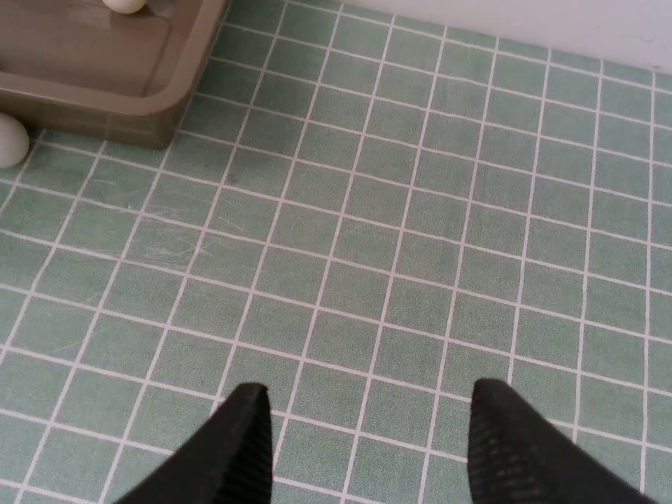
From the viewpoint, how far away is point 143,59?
1.797 feet

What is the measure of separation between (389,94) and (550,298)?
222 millimetres

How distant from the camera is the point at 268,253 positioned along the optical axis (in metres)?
0.478

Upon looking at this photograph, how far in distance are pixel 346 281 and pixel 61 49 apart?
315 millimetres

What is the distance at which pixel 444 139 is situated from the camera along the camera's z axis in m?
0.537

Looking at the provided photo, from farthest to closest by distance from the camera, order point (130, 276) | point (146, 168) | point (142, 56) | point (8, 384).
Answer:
point (142, 56)
point (146, 168)
point (130, 276)
point (8, 384)

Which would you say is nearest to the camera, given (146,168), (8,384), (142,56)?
(8,384)

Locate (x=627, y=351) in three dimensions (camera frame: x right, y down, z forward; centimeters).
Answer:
(21.5, 7.4, 46.5)

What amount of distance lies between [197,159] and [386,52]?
7.80 inches

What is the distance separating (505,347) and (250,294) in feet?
0.624

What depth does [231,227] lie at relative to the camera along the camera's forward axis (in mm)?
486

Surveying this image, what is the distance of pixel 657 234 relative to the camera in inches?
20.12

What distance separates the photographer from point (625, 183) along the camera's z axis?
0.531 meters

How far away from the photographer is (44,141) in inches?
19.92

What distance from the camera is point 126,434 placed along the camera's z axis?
41.5 centimetres

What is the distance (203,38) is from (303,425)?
10.77 inches

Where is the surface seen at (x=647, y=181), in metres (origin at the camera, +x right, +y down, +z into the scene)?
(0.263, -0.059, 0.533)

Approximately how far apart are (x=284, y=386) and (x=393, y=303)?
0.100 m

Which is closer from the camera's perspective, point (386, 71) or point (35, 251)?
point (35, 251)

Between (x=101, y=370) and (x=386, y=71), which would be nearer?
(x=101, y=370)

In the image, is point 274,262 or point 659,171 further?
point 659,171

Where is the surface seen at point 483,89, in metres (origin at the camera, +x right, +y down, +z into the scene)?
(0.131, -0.144, 0.564)

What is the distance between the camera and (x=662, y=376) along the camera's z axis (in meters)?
0.458
